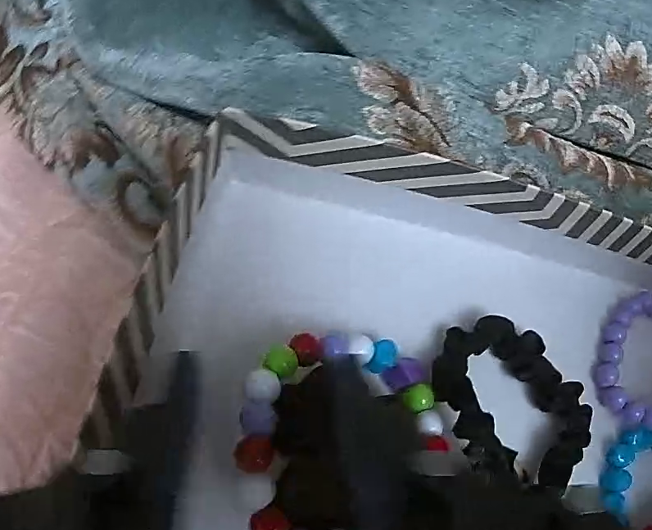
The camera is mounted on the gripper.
depth of the spot at pixel column 454, row 271 relative to the spot at pixel column 161, row 472, how much more

3.8 inches

depth check: the spot at pixel column 575, row 86 vs the spot at pixel column 116, row 194, which is farther

the spot at pixel column 575, row 86

How far does the black scrunchie at column 515, row 419 lie from the point of view of this shot?

6.2 inches

How far back from the lens is the white tray at column 394, row 224?

7.1 inches

Depth reading at the spot at pixel column 129, row 111?

6.6 inches

Is it the case that the spot at pixel column 287, row 374 lies farther from the camera than the spot at pixel column 627, row 224? Reply YES or NO.

NO

